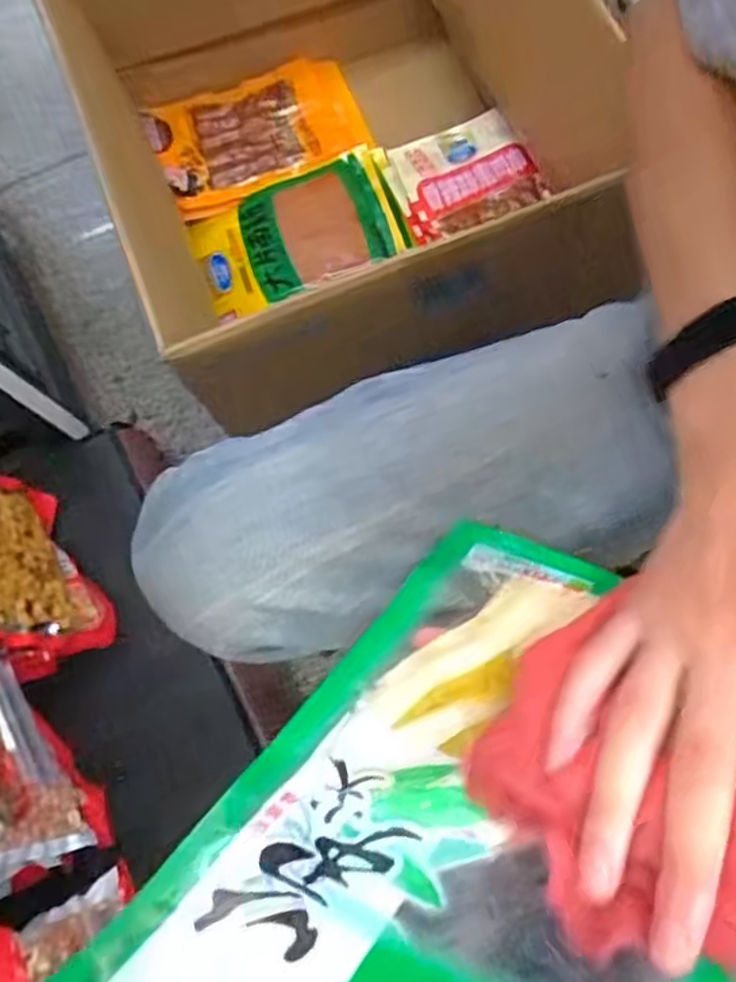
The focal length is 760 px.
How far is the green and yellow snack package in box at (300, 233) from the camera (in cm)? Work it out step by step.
Edge pixels: (205, 272), (394, 196)
True size ≈ 23.6 cm
Size in pixels = sqrt((394 - 205)^2 + (272 - 196)^2) = 204 px
Distance = focal length * true size / size in pixels = 760 * 23.6 / 204 = 87.9 cm
